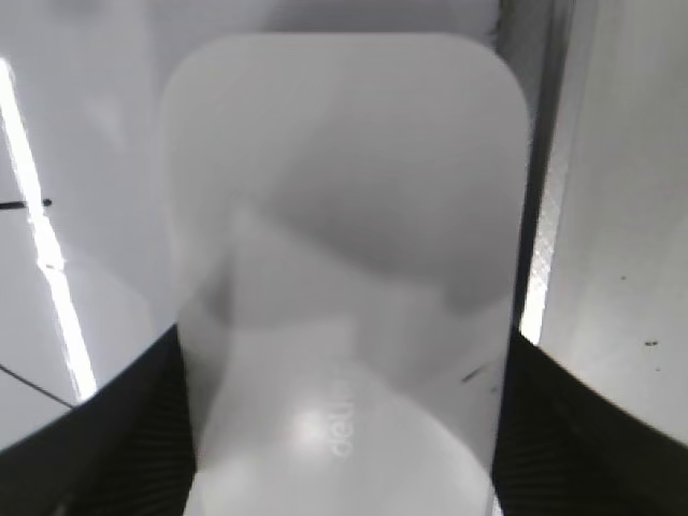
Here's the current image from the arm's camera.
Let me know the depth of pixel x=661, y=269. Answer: 136 millimeters
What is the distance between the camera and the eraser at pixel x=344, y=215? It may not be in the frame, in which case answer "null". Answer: 91 millimeters
